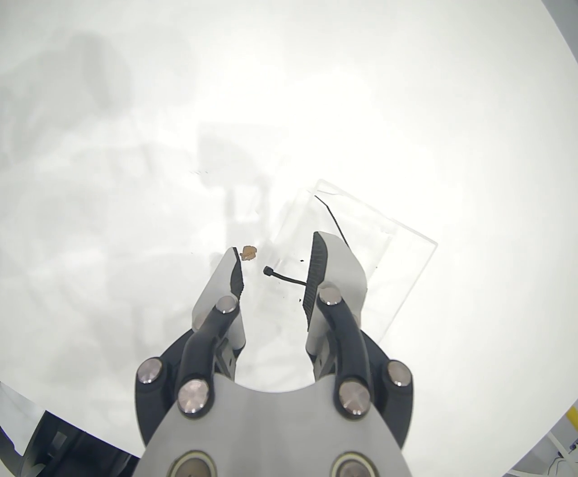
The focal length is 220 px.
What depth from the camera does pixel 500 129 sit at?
7.43 inches

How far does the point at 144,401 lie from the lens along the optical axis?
0.06 meters

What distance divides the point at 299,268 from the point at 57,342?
209mm

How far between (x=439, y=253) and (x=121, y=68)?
0.984 ft

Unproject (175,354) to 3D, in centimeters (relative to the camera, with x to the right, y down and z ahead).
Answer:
(-3.6, 4.3, 7.4)

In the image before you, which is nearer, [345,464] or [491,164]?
[345,464]

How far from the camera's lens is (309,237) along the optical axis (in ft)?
0.60

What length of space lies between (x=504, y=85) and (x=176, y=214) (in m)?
0.32

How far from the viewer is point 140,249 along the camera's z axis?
16.9 cm

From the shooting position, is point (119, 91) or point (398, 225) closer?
point (119, 91)

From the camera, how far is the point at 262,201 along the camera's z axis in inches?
6.87

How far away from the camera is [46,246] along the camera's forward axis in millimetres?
159

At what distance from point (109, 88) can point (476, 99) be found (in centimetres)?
30.0

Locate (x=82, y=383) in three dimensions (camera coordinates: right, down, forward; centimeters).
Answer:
(-17.1, 13.3, 18.0)

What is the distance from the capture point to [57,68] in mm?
140

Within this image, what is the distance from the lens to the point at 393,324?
0.21 metres

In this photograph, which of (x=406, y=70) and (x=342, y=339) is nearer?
(x=342, y=339)
